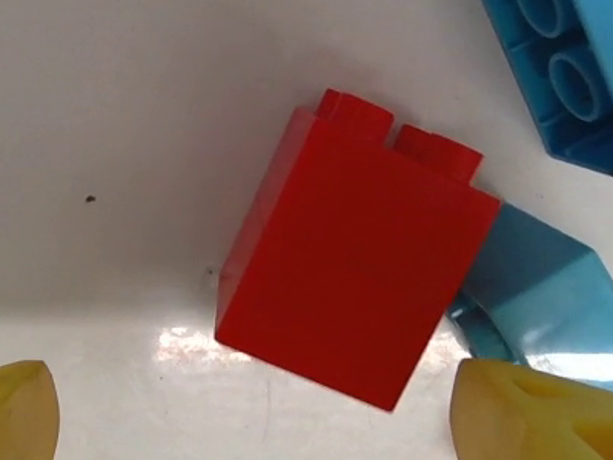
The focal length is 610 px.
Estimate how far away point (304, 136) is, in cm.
9.2
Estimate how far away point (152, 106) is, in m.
0.12
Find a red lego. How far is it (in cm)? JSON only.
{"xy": [363, 233], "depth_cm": 9.1}
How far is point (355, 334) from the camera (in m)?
0.09
